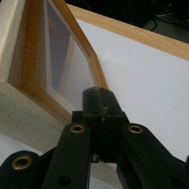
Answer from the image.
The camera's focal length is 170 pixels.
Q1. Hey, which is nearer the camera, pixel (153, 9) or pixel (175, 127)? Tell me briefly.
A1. pixel (175, 127)

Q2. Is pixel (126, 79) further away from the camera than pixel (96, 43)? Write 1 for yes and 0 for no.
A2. 0

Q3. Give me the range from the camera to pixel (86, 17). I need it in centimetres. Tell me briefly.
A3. Roughly 54.1 cm.

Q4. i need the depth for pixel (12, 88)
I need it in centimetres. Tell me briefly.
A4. I'd say 6.4 cm.

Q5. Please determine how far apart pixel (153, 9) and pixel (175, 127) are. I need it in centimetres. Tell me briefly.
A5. It comes to 184.2 cm.

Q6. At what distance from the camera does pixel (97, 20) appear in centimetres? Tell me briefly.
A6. 52.4 cm or so.

